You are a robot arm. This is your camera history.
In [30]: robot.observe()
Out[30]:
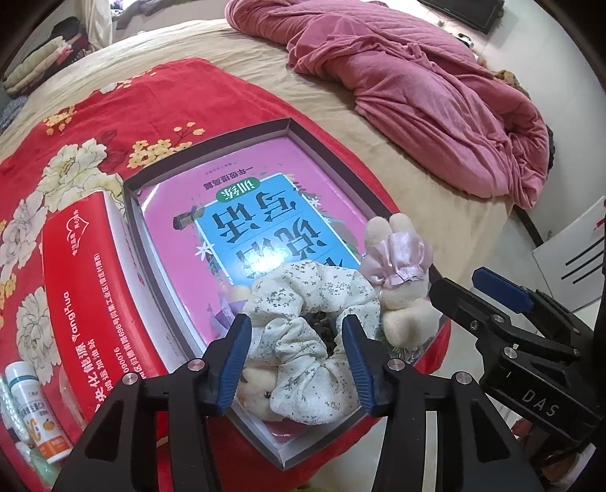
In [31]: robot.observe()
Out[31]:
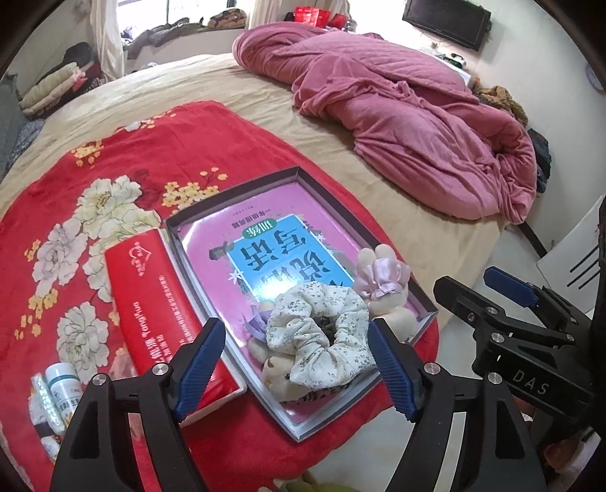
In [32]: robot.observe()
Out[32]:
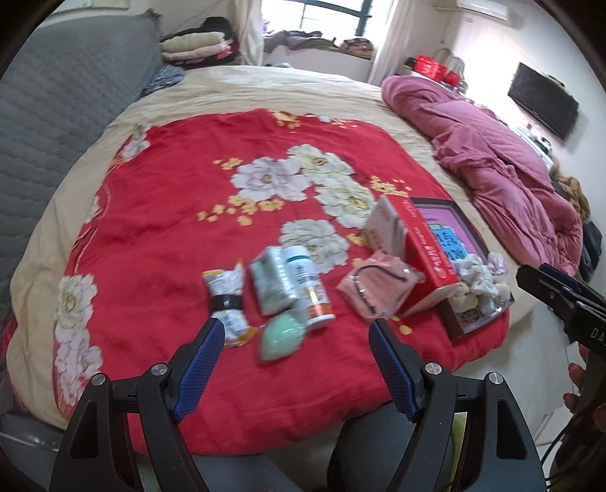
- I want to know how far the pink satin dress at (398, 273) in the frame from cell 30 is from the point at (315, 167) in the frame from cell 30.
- 0.179 m
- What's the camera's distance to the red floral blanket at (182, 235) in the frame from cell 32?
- 0.336 m
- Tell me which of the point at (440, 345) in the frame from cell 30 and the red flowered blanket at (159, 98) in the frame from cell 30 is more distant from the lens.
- the red flowered blanket at (159, 98) in the frame from cell 30
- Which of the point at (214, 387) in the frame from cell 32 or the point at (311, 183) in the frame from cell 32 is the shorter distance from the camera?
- the point at (214, 387) in the frame from cell 32
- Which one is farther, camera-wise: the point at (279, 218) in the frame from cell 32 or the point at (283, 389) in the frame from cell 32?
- the point at (279, 218) in the frame from cell 32
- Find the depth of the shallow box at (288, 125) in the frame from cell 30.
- 0.275 m
